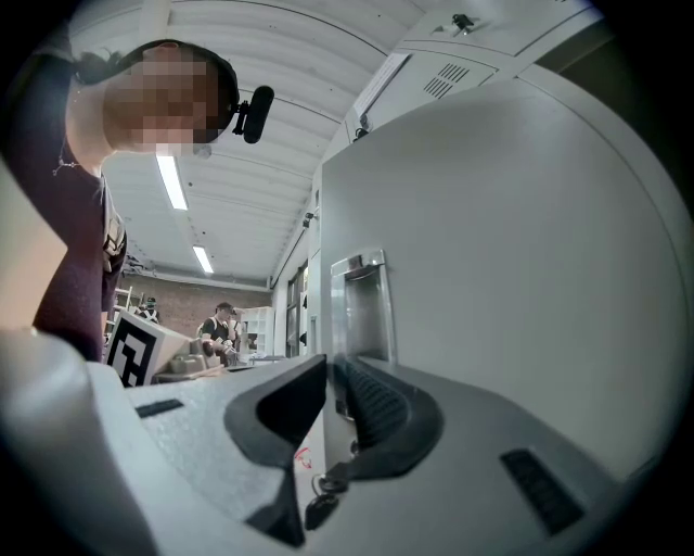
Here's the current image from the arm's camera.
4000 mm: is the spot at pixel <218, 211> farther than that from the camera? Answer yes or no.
no

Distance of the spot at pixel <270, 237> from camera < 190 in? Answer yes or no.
yes

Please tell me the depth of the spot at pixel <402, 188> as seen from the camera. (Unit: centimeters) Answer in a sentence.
The z-distance from the camera to the spot at pixel <402, 188> is 11.1 cm.

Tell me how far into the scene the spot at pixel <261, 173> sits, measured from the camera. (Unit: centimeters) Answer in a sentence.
The distance between the lens and the spot at pixel <261, 173> is 156.8 cm.

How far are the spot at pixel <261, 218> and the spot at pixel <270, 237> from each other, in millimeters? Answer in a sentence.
The straight-line distance between the spot at pixel <261, 218> and the spot at pixel <270, 237> is 488 mm.

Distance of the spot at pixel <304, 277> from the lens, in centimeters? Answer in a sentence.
From the lens, the spot at pixel <304, 277> is about 323.0 cm away.

